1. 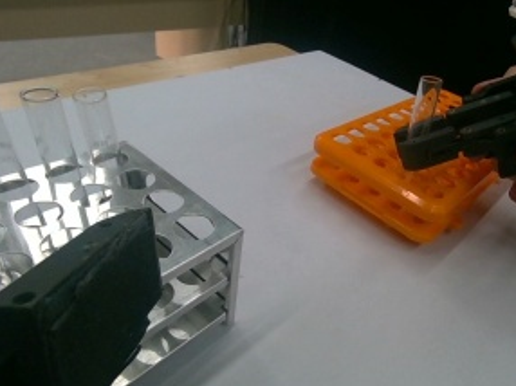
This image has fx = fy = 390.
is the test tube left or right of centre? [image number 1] left
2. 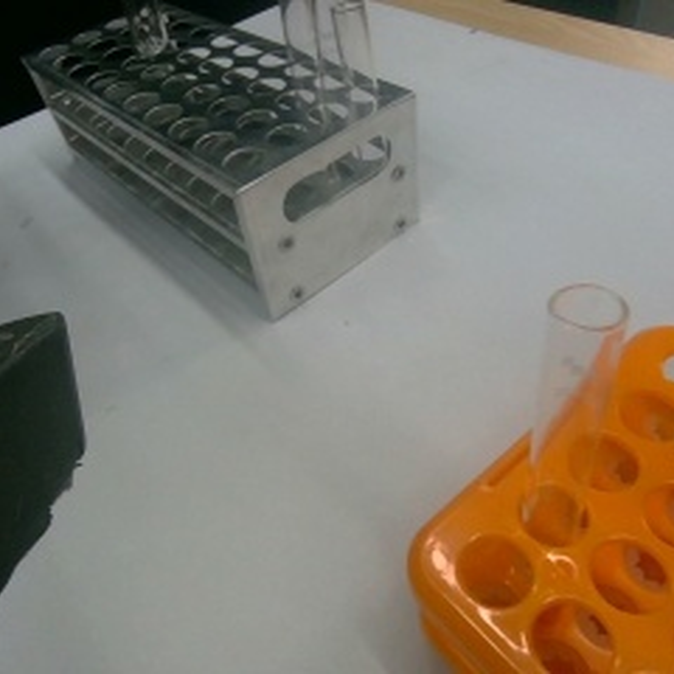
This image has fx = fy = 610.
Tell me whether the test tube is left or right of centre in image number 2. right
